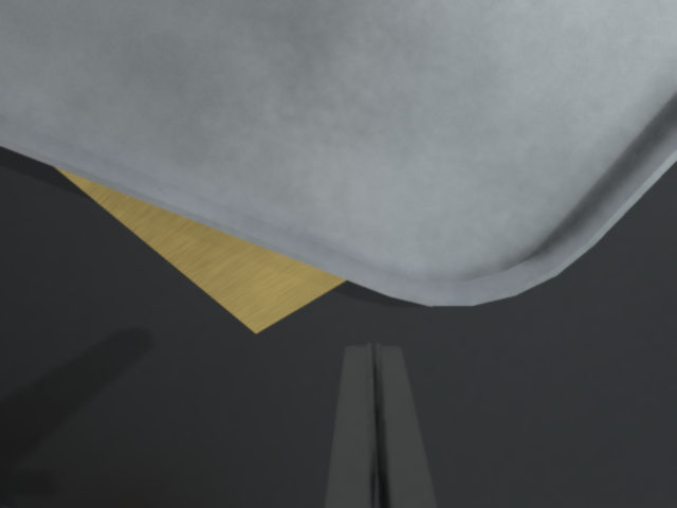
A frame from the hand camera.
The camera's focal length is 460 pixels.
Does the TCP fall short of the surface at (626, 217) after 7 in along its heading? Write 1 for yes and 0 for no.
0
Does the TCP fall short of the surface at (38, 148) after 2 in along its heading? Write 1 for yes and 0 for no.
1
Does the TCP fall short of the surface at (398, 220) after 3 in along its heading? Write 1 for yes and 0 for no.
1
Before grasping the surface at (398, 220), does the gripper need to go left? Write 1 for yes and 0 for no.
0
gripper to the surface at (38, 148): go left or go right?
Looks like left.
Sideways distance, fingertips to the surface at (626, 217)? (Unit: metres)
0.114 m right, approximately.
